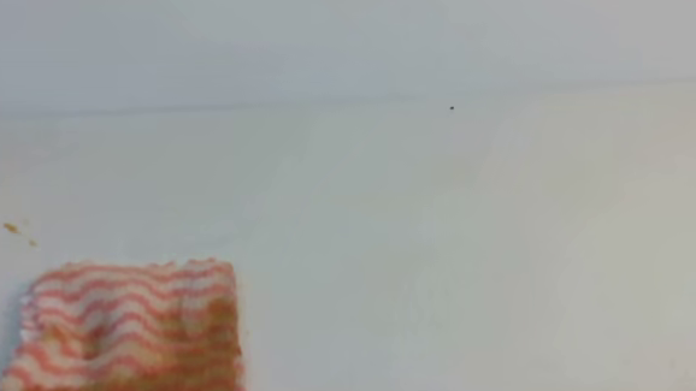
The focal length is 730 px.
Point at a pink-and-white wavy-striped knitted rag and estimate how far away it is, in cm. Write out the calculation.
Position in the image: (122, 342)
Edges: (20, 345), (237, 333)
Span in the image = √((237 - 20)² + (345 - 333)²) = 217 px
Physical span ≈ 10.2 cm
Distance from the camera = focal length × physical span / span in the image = 730 × 10.2 / 217 = 34.3 cm
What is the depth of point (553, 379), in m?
0.374
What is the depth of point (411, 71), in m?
0.618
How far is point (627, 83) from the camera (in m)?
0.670
